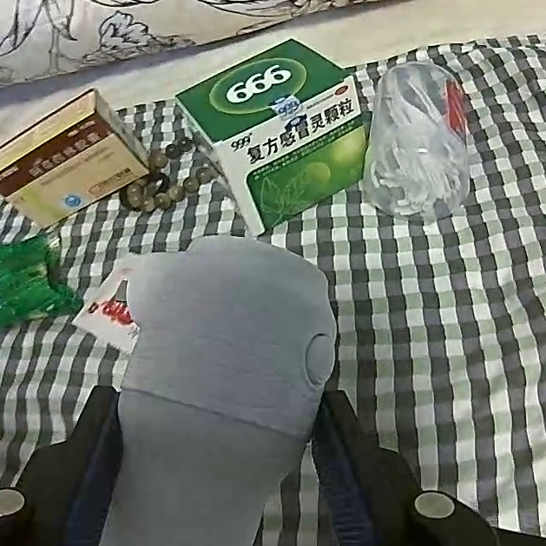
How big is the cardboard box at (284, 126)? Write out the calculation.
Real size ~ 10.1 cm
Edges: (248, 59), (324, 199)
Size in the image = sqrt((324 - 248)**2 + (199 - 59)**2) = 159 px
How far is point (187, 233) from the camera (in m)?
0.36
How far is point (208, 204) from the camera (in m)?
0.37
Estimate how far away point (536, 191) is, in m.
0.28
